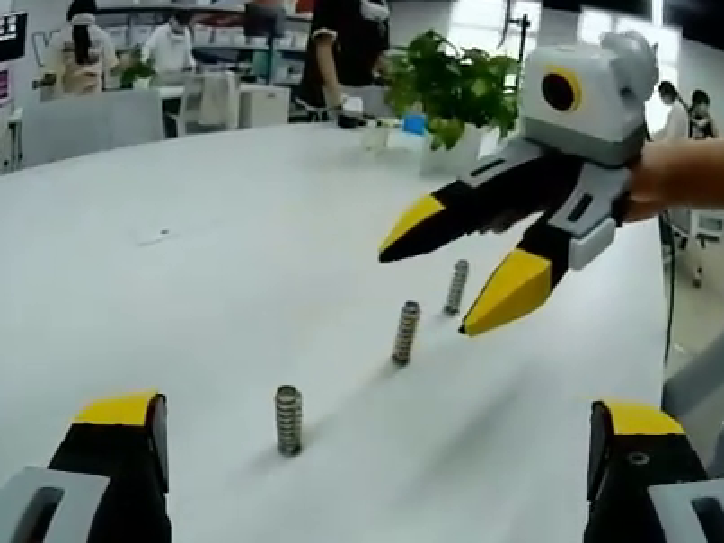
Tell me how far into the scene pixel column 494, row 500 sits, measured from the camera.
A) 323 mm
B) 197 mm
B
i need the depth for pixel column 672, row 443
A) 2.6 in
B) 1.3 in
A
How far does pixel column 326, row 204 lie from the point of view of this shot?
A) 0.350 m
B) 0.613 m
B
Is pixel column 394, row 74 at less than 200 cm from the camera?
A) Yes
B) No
A
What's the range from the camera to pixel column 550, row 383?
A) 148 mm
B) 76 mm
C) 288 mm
C
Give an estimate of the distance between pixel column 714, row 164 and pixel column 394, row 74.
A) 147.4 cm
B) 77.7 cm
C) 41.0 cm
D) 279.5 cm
B
